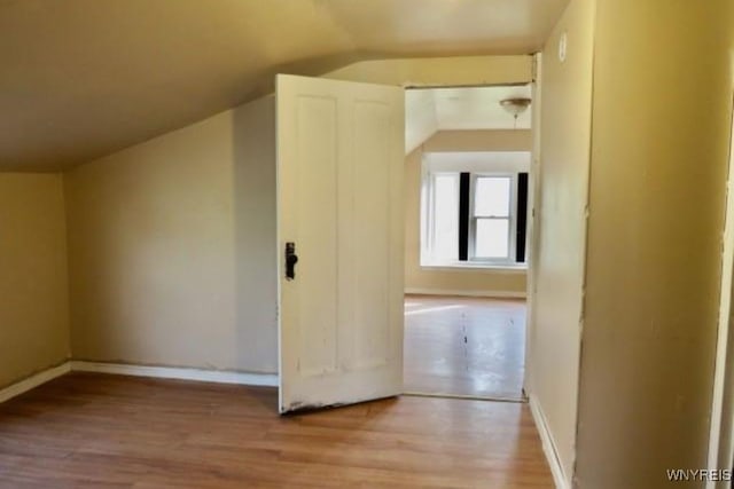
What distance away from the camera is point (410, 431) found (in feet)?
9.20

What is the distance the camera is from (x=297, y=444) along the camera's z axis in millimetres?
2648

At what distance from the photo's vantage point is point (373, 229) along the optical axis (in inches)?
122

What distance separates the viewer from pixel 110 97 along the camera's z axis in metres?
2.54

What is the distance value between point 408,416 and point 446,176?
437cm

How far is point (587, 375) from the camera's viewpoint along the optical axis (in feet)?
6.58

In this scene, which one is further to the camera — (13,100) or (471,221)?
(471,221)

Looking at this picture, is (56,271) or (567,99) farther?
(56,271)

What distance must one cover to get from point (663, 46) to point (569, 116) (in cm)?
54

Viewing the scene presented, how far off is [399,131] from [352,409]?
168 centimetres

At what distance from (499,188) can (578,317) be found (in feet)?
16.2

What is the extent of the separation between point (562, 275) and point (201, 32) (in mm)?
1903

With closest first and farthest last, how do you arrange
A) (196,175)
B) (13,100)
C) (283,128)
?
(13,100) < (283,128) < (196,175)

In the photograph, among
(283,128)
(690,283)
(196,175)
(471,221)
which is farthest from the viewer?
(471,221)

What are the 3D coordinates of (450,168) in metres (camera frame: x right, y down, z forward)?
(1.08, -0.98, 6.77)

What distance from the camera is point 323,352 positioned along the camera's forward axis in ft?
10.0

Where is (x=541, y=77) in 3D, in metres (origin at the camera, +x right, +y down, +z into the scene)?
(1.01, -0.97, 3.03)

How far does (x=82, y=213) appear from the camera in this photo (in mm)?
3607

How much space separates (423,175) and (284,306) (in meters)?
4.16

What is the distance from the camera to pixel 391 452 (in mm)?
2566

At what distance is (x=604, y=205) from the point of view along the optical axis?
192cm

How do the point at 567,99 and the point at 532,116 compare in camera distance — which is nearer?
the point at 567,99

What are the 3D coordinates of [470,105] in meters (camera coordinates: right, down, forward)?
(1.02, -1.36, 5.13)
